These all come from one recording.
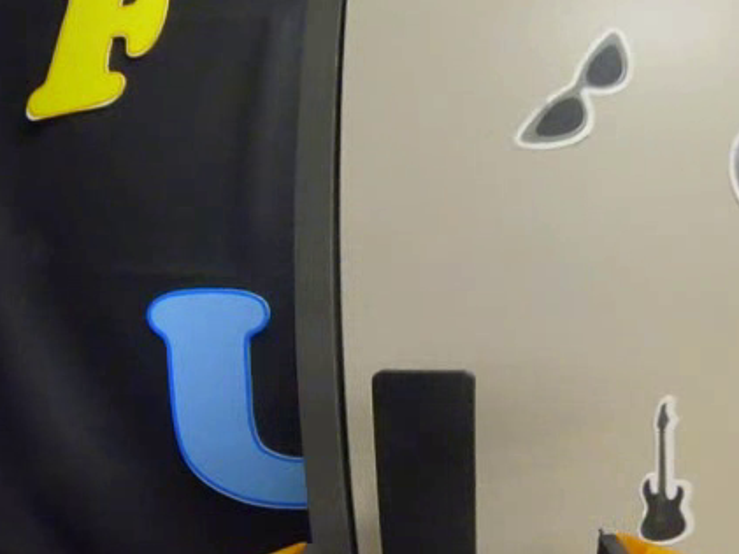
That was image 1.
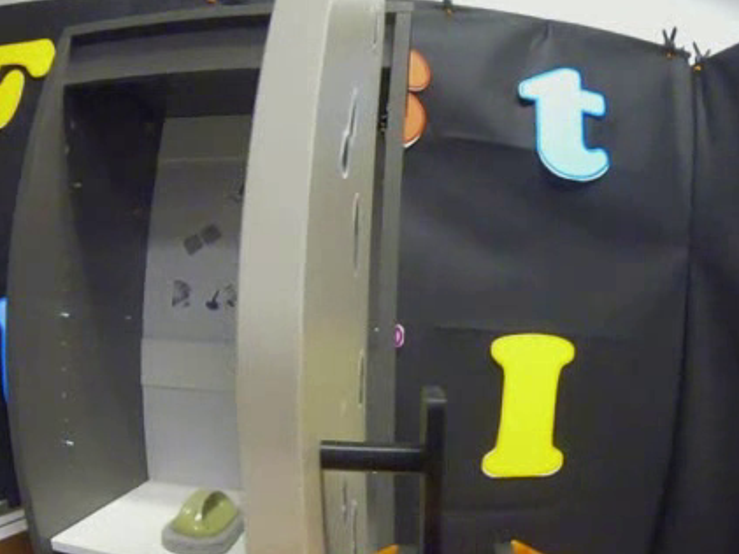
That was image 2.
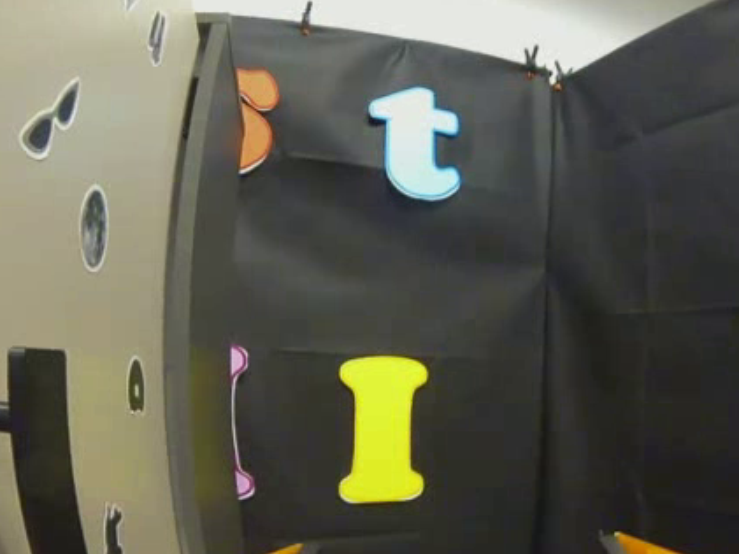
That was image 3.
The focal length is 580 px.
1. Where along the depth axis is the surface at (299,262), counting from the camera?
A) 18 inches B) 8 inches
B
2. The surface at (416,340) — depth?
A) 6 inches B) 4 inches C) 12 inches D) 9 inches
D
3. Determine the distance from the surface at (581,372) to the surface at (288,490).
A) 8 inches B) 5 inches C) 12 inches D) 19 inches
B
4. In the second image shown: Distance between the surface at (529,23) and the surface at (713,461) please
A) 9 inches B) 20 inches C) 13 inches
A
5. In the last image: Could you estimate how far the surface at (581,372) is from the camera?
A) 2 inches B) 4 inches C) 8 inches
C
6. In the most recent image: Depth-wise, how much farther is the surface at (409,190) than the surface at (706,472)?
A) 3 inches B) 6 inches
A
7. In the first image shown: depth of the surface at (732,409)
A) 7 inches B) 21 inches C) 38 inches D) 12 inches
A
